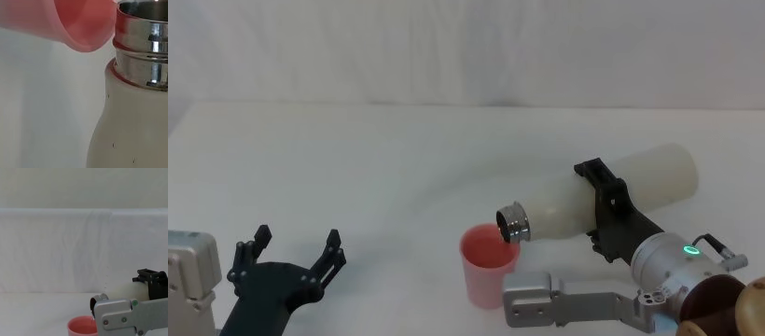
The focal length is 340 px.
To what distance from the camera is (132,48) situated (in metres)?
0.123

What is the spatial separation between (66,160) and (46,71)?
0.091 meters

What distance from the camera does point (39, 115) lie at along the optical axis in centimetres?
25.9

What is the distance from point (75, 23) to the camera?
0.151 meters

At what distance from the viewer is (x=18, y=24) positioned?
12.9 cm

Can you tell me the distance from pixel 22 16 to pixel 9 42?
0.328 ft

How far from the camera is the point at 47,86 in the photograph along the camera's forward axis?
262 millimetres

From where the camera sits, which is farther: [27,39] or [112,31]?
[27,39]

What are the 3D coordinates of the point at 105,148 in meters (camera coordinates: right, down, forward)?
(0.009, 0.026, 0.137)

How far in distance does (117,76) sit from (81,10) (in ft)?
0.132

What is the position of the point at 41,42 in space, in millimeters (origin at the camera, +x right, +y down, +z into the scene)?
(-28, -29, 247)

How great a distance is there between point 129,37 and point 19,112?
0.440ft

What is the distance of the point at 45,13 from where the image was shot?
0.370 ft

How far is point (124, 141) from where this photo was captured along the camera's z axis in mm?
131

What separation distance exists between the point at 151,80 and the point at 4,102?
0.126 metres

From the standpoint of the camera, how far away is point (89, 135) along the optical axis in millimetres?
342

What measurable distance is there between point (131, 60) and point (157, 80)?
1.2cm

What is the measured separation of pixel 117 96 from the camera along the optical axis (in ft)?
0.426

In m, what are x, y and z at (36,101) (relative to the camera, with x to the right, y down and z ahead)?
(-0.033, 0.013, 0.253)
